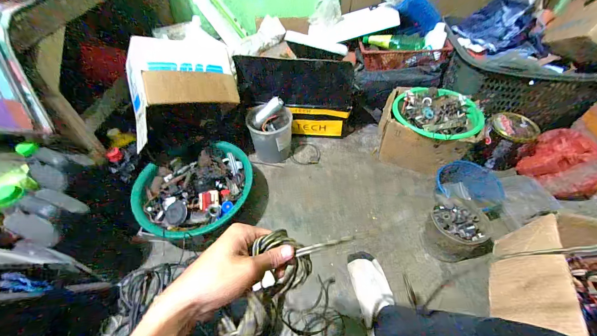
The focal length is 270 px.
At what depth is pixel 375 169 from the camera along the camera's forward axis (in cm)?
102.2

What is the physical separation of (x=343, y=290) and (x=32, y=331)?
0.728 metres

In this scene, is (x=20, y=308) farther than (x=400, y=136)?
No

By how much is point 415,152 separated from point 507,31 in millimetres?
626

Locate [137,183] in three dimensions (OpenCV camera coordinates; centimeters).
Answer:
(-49.6, 4.8, 82.0)

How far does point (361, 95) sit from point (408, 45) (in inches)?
9.60

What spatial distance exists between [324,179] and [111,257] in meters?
0.703

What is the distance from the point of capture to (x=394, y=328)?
0.574 metres

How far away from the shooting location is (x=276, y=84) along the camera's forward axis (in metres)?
1.010

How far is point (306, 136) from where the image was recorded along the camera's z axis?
1149 mm

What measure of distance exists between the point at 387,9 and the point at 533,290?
97.3cm

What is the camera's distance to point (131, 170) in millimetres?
834

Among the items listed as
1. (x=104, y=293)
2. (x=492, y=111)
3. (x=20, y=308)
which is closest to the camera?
(x=20, y=308)

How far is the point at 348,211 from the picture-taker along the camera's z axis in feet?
2.914

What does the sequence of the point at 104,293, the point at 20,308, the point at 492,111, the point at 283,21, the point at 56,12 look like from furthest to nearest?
the point at 283,21 → the point at 492,111 → the point at 104,293 → the point at 56,12 → the point at 20,308

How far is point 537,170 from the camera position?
917 mm

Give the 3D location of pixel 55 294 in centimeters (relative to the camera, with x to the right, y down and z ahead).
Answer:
(-57.9, 30.1, 63.2)

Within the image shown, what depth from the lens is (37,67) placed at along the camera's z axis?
0.611 meters

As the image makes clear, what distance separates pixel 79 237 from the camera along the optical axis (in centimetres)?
69.4

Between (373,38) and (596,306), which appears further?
(373,38)

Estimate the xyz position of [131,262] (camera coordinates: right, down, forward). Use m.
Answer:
(-0.498, 0.281, 0.788)

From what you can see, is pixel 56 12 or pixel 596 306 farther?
pixel 56 12

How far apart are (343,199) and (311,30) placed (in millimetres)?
680
